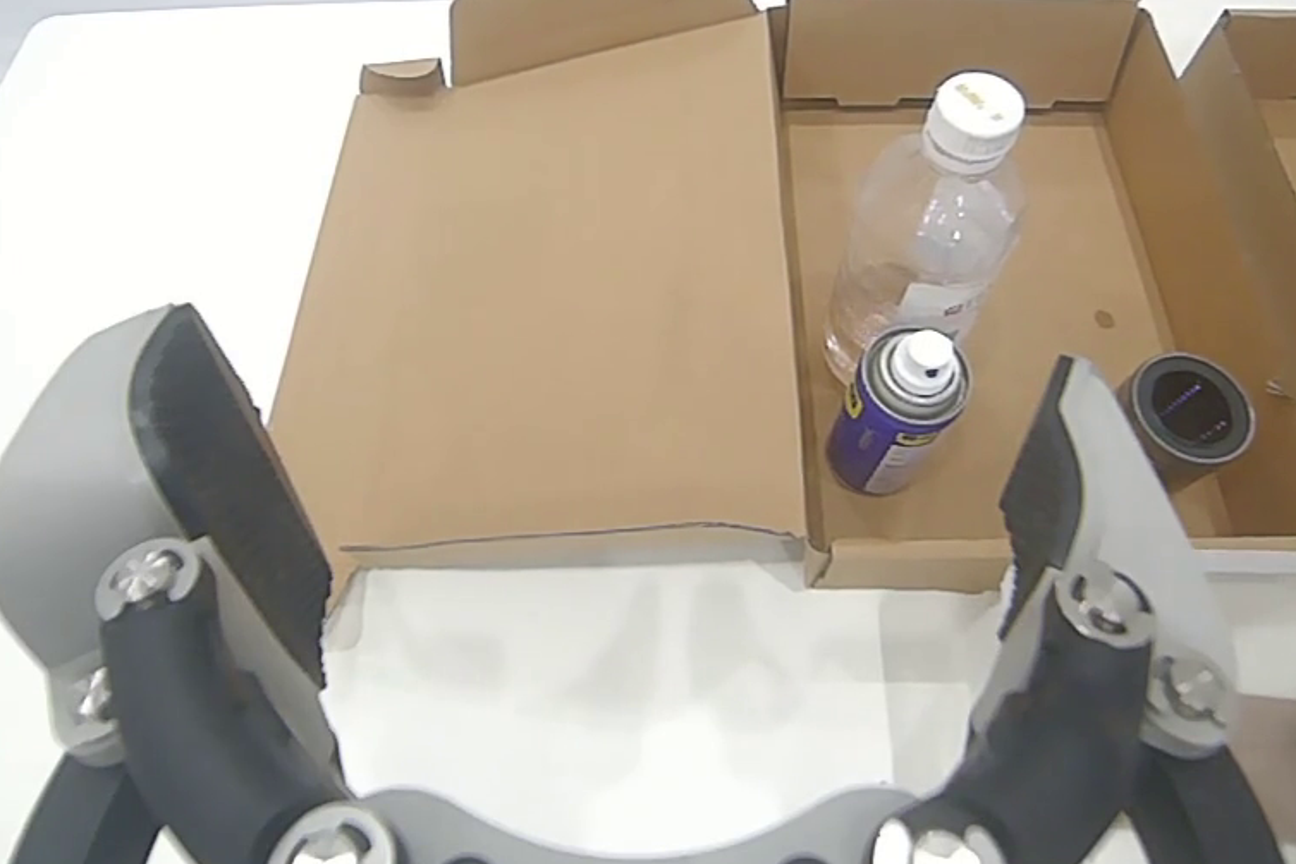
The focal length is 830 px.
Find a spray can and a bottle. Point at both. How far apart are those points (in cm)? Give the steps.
Spray can: pixel (906, 392), depth ≈ 31.2 cm
Bottle: pixel (937, 215), depth ≈ 30.1 cm
Gap in the image plane ≈ 6.6 cm
Depth gap = 31.2 - 30.1 = 1.1 cm
Straight-line distance = √(gap in the image plane² + depth gap²) = √(6.6² + 1.1²) = 6.7 cm
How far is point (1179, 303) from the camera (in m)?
0.424
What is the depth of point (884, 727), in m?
0.350
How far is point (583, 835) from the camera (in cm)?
33.4
